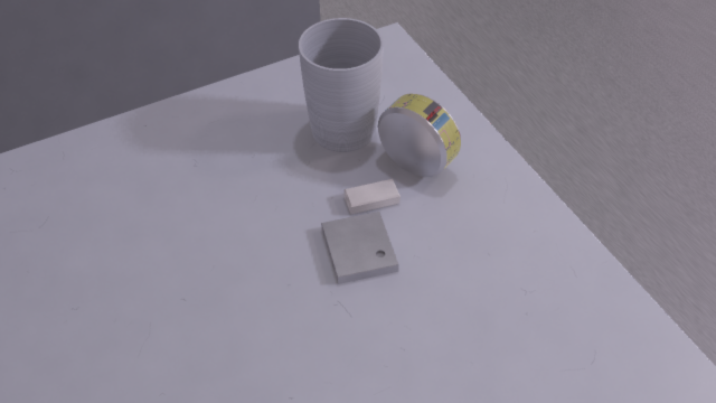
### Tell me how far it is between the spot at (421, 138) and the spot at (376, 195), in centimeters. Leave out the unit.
7.3

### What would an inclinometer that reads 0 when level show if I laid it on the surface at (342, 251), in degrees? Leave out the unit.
0

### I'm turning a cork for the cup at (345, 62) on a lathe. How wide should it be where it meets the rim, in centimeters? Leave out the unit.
8.1

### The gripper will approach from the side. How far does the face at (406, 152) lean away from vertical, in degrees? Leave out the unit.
0

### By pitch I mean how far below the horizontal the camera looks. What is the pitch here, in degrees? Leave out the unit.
48

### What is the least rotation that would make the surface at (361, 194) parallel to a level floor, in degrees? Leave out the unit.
0

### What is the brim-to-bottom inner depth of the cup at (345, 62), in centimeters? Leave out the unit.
11.6

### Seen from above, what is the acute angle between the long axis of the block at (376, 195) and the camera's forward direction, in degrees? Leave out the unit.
74

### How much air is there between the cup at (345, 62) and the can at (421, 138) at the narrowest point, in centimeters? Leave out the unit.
1.4

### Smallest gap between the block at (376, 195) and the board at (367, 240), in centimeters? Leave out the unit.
1.1

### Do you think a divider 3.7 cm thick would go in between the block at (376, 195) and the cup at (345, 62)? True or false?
true

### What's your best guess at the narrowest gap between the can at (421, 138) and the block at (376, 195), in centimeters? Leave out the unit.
2.4

